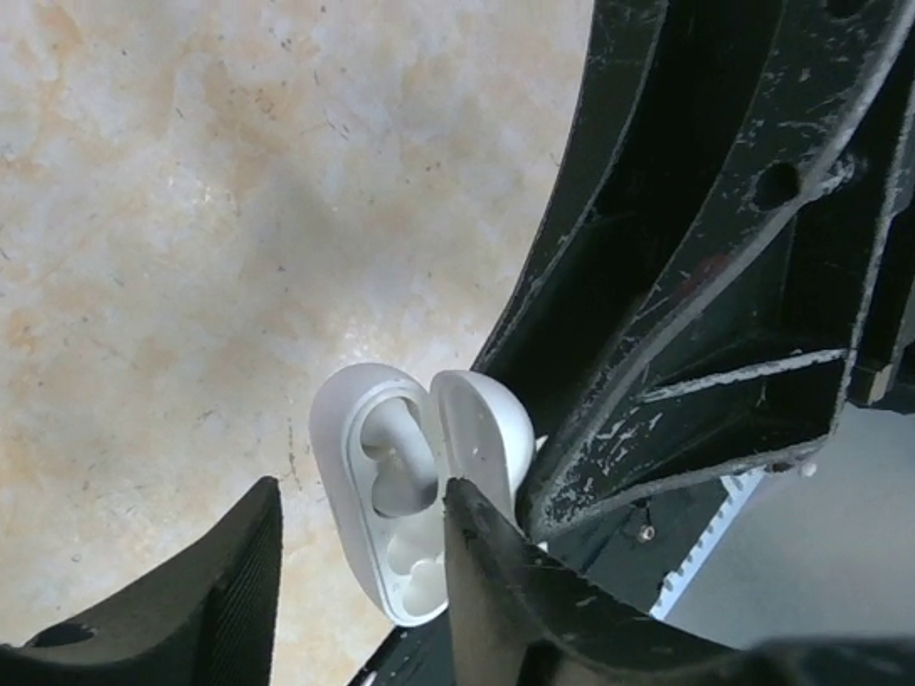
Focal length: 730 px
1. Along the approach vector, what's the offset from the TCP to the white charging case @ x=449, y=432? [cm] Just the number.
1.2
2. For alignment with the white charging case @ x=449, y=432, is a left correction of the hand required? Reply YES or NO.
NO
